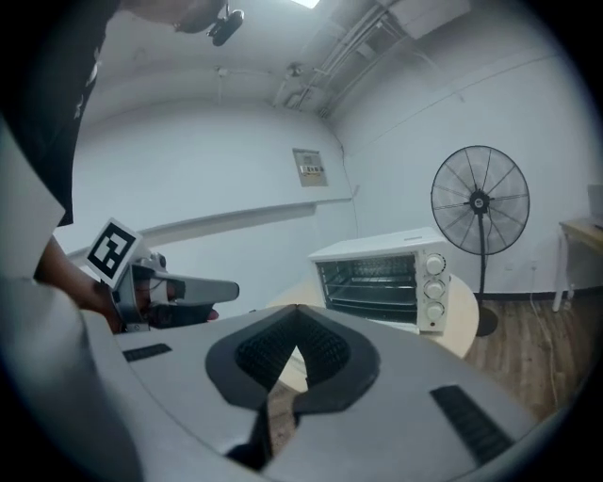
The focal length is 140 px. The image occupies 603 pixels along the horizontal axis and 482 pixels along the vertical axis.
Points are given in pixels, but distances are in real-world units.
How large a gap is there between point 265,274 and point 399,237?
4.662 ft

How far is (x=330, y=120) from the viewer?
2.072 metres

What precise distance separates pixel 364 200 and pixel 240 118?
80.11 inches

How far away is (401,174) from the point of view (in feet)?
4.590

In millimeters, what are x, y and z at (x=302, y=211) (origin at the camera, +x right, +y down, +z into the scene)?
(43, -362, 1858)

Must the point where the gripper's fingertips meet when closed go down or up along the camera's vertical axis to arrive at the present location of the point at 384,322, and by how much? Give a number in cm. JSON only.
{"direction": "down", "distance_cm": 20.8}

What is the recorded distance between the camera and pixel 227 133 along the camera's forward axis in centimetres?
133.5

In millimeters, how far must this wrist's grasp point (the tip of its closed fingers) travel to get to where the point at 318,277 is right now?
423

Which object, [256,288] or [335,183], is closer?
[256,288]

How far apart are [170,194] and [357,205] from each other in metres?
2.358

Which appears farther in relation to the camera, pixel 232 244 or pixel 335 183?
pixel 335 183

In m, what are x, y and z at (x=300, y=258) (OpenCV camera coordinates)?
(0.006, 0.249, 1.766)

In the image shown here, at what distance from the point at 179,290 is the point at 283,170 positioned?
1.749 meters

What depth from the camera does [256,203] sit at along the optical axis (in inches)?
56.78

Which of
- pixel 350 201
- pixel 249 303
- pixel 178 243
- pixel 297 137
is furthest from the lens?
pixel 350 201

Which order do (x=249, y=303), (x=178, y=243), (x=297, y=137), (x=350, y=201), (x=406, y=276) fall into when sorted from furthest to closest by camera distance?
(x=350, y=201) > (x=297, y=137) > (x=249, y=303) > (x=178, y=243) > (x=406, y=276)

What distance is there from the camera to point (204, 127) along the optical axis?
1210mm

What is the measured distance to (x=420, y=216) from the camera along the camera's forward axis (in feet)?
4.305

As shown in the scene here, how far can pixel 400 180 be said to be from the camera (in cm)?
142.8

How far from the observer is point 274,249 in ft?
5.371

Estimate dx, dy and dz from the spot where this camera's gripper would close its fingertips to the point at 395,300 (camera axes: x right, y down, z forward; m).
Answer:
(0.306, 0.142, 0.269)

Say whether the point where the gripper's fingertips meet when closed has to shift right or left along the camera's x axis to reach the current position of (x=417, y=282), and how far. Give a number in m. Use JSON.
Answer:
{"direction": "right", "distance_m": 0.303}

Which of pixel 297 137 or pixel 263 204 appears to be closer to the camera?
pixel 263 204

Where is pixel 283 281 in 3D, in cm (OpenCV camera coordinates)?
(-19.6, 50.4, 163.8)

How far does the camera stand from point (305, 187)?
174.1cm

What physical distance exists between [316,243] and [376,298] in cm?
147.9

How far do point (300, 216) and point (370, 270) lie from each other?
133.9 cm
